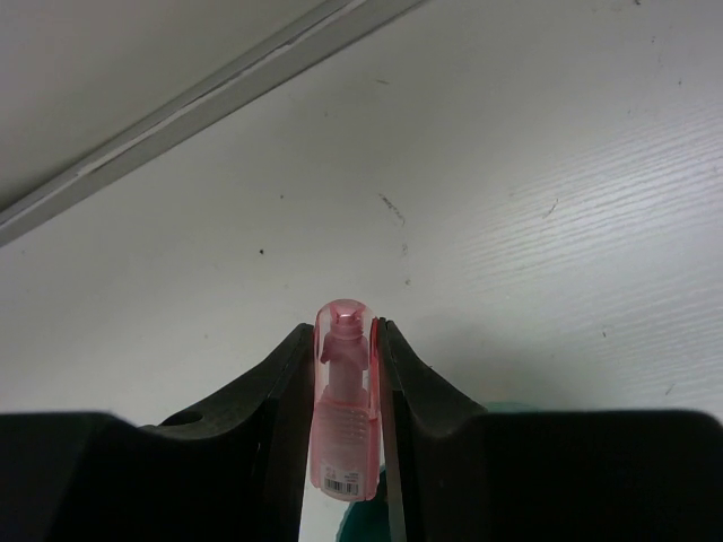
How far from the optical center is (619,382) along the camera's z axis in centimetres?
23.8

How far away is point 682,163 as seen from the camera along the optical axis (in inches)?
9.01

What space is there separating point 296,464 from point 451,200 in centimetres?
20.9

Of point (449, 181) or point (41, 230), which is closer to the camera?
point (449, 181)

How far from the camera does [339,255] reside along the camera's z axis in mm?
308

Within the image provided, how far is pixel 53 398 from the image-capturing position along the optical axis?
434 millimetres

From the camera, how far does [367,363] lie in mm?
147

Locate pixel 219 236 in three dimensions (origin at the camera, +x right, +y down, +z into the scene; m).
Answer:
(-0.114, -0.030, 0.352)

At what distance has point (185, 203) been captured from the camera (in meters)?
0.367

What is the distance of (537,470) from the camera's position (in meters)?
0.031

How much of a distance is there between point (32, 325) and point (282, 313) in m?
0.306

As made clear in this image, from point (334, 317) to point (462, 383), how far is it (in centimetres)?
15.6

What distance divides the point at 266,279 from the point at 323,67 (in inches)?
6.25

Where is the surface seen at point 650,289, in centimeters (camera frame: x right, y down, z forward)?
(15.1, 0.8, 23.3)

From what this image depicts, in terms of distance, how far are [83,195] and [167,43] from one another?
190mm

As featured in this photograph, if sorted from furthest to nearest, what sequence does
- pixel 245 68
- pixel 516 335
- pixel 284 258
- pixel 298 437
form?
pixel 245 68 > pixel 284 258 > pixel 516 335 > pixel 298 437

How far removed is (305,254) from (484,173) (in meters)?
0.133

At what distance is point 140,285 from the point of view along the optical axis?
1.268ft

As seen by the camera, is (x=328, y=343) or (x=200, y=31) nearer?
(x=328, y=343)

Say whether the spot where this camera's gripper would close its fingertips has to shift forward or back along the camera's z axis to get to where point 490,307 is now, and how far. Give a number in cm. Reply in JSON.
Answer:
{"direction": "forward", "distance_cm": 11.8}

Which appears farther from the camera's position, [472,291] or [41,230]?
[41,230]

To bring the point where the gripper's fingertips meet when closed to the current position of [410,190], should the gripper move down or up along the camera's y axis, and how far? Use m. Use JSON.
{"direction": "up", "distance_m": 0.073}

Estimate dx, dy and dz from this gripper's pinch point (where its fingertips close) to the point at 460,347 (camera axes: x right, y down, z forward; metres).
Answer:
(0.064, 0.025, 0.124)

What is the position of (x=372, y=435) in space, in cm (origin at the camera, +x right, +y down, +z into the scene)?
(0.3, 5.6, 15.6)

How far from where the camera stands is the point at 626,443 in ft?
0.105

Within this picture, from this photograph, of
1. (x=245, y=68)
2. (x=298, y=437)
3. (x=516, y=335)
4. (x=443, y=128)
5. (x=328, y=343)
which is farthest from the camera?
(x=245, y=68)

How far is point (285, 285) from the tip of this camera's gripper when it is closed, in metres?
0.184
